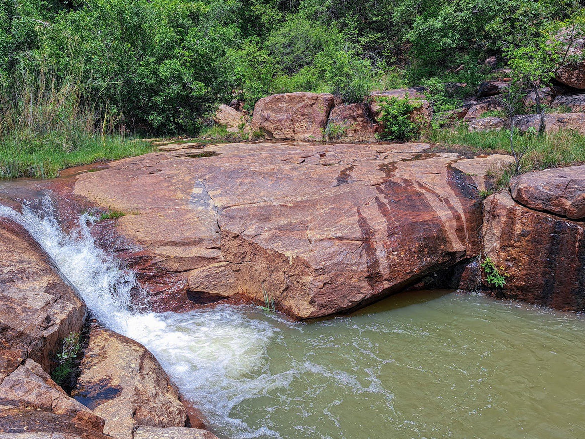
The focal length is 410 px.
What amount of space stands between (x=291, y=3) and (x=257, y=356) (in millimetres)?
17289

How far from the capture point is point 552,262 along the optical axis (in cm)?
468

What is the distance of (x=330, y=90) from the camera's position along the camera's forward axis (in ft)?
37.6

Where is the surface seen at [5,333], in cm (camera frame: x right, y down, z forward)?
(-184, 73, 260)

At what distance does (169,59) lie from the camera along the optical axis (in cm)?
1093

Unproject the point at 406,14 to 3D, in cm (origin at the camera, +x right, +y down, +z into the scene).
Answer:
(367, -660, 1308)

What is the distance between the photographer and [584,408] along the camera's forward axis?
3.14 metres

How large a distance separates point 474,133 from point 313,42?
8.46 m

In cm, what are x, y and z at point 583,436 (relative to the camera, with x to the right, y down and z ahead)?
(204, 151, 291)

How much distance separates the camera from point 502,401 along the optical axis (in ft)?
10.5

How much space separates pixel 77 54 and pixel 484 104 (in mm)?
9984

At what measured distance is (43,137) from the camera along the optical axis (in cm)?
734

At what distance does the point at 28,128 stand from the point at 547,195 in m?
8.17

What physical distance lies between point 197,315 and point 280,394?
5.15 ft

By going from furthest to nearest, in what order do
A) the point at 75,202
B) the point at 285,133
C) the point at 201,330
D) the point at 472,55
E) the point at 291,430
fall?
1. the point at 472,55
2. the point at 285,133
3. the point at 75,202
4. the point at 201,330
5. the point at 291,430

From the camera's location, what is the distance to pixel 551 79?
408 inches

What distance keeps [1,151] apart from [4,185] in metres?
1.43

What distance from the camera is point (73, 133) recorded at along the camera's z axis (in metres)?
7.69

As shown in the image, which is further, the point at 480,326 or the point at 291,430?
the point at 480,326

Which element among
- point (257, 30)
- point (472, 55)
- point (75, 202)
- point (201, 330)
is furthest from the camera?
point (257, 30)

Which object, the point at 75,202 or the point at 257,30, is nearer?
the point at 75,202

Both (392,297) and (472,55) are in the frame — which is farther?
(472,55)

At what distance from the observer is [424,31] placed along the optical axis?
39.9 ft
